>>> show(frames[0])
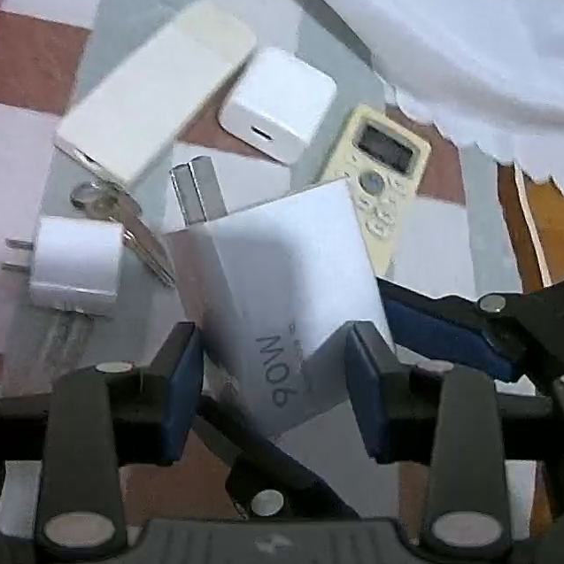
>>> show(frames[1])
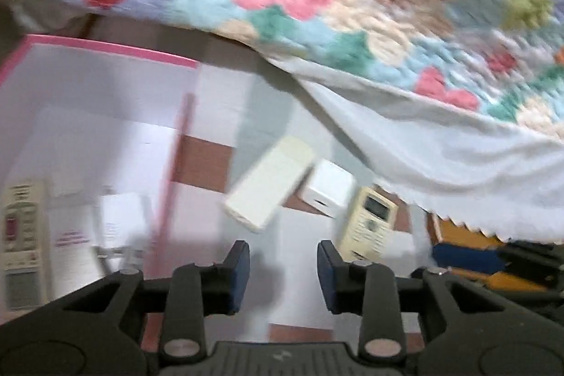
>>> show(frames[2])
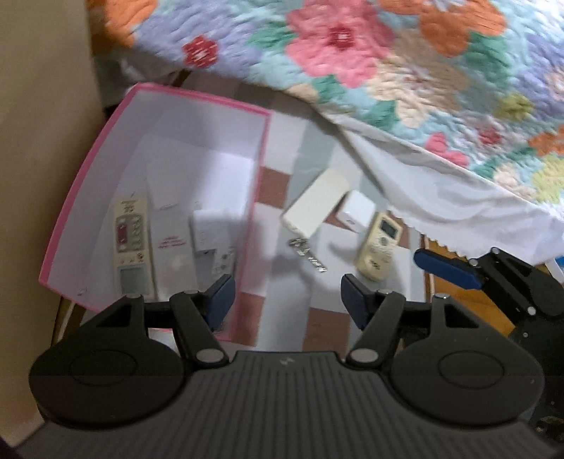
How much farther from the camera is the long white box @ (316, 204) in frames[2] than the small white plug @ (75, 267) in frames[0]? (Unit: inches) 4.8 inches
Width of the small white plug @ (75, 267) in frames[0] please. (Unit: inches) 1.7 inches
